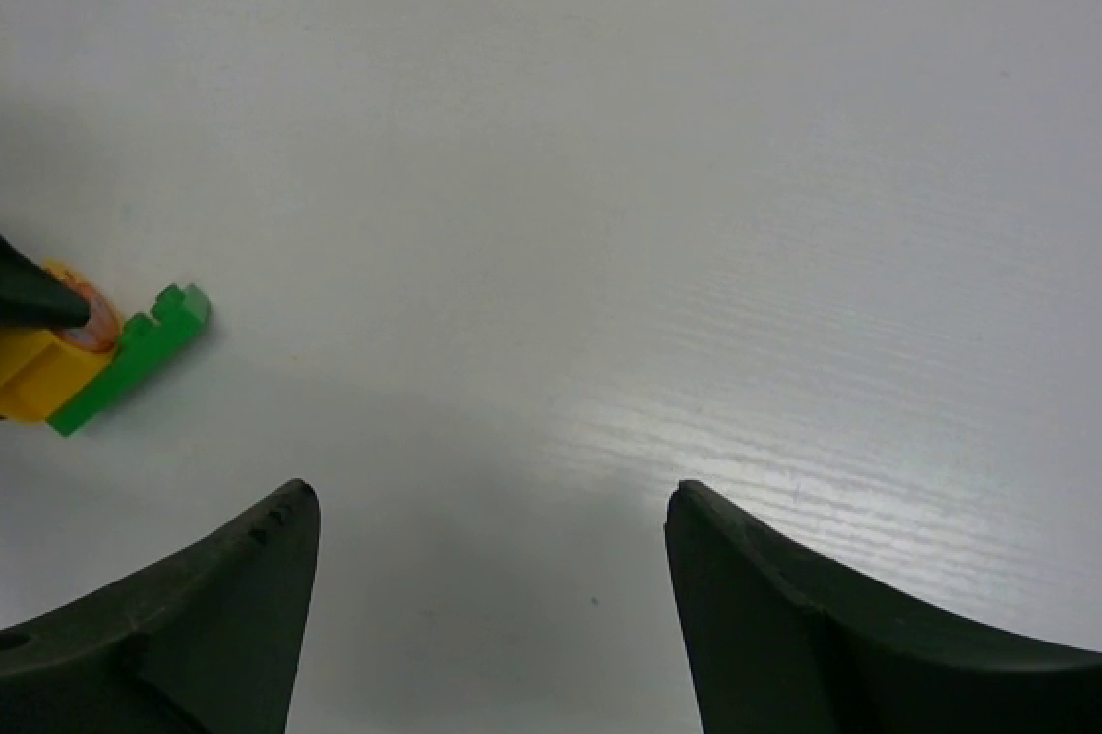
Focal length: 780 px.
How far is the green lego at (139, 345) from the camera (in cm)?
26.6
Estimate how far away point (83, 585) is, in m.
0.28
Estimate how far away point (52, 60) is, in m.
0.32
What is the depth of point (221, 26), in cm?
31.1
